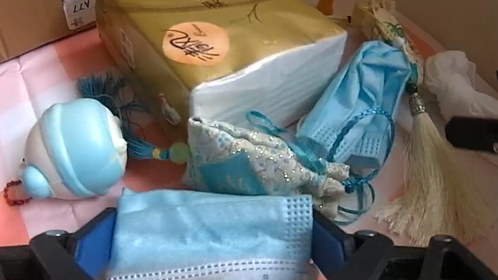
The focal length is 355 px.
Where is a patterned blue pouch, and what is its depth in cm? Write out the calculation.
Location: (255, 162)
Edge pixels: (191, 153), (349, 174)
Size in pixels = sqrt((349 - 191)^2 + (174 - 153)^2) = 159 px
True size ≈ 6.8 cm
Depth = focal length * true size / size in pixels = 355 * 6.8 / 159 = 15.2 cm
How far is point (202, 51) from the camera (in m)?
0.148
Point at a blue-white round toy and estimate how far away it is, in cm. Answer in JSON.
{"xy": [78, 153], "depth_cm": 14.0}
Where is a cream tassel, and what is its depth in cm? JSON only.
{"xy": [430, 177], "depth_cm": 17.3}
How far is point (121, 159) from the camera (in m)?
0.155
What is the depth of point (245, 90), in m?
0.151
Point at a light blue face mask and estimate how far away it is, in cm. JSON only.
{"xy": [212, 238], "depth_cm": 12.6}
